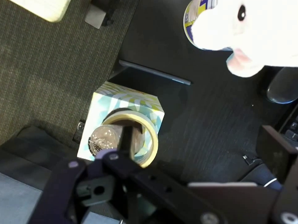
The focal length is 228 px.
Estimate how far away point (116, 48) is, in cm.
113.7
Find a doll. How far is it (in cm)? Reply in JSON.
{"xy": [277, 31], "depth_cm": 17.9}
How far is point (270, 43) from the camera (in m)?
0.19
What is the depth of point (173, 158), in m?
0.52
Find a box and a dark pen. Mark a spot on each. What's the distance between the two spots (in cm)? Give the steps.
Box: at (94, 109), depth ≈ 34.3 cm
Dark pen: at (156, 72), depth ≈ 46.2 cm
Offset across the image ≈ 12.1 cm
Depth offset = 46.2 - 34.3 = 11.9 cm
Total distance = √(offset across the image² + depth offset²) = √(12.1² + 11.9²) = 17.0 cm
